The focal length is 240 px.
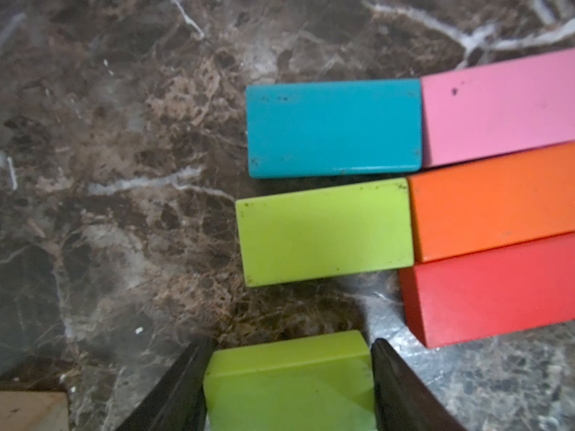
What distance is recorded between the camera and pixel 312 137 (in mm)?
83

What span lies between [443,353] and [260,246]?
3.54 inches

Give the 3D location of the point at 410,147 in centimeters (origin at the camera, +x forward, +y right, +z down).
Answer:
(8.2, 4.2, -2.2)

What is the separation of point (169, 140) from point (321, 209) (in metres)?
0.067

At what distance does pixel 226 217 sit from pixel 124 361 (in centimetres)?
7.4

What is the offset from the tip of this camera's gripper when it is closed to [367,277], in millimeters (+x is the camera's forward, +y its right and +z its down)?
(4, 33, -26)

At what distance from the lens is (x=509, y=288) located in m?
0.085

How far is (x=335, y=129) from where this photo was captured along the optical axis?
8.2cm

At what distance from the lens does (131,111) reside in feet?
0.320

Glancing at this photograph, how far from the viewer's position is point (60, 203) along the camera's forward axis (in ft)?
0.328

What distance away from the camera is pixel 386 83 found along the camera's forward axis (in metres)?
0.082

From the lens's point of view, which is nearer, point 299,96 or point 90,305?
point 299,96

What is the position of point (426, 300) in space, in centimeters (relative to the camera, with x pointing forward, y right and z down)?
(8.6, 5.0, 2.8)

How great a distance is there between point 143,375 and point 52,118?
0.107m

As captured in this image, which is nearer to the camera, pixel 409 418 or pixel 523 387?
pixel 409 418

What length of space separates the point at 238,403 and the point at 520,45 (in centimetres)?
16.5

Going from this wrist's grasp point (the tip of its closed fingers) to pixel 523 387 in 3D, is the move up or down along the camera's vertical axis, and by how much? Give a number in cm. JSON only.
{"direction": "down", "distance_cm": 1.9}

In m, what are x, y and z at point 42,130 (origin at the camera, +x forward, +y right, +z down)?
(0.098, -0.100, -0.033)

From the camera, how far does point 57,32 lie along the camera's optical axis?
96 millimetres

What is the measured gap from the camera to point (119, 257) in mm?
101

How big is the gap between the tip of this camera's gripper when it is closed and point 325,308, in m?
0.022

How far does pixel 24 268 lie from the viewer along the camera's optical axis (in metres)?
0.102

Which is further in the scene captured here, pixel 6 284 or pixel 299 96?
pixel 6 284

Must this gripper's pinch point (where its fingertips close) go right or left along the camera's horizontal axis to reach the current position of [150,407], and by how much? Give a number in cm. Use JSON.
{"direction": "left", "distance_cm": 3.6}

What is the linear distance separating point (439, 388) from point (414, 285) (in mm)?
52
